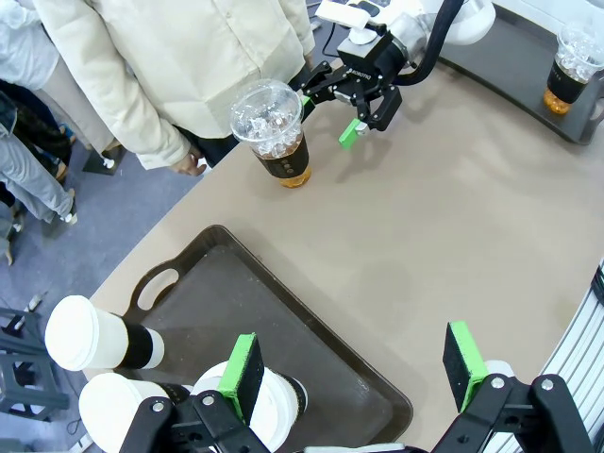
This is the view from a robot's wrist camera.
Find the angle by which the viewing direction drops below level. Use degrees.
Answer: Around 64 degrees.
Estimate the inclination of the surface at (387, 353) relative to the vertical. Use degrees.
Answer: Around 90 degrees.
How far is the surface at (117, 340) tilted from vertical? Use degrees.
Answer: Around 7 degrees.
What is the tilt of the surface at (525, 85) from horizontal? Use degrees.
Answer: Around 0 degrees.
